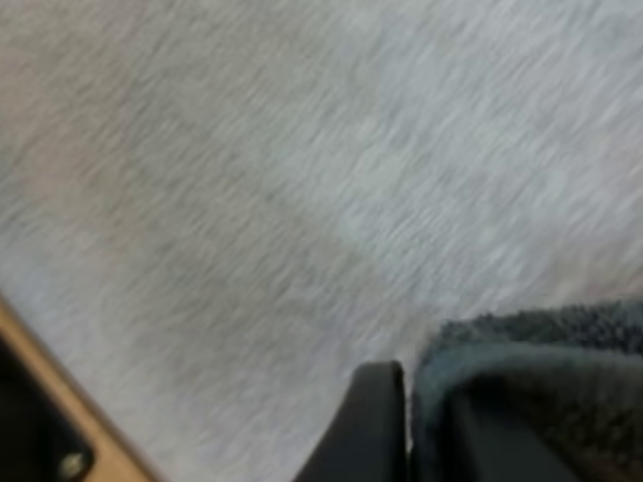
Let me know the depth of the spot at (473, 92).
25.6cm

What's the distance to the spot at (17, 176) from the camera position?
35.7cm

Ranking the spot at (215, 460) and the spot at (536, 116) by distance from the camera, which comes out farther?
the spot at (215, 460)

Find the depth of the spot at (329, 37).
28.5cm

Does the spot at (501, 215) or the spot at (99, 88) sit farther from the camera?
the spot at (99, 88)

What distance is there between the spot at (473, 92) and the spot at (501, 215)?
3.9cm

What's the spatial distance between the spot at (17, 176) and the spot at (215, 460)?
14.7cm

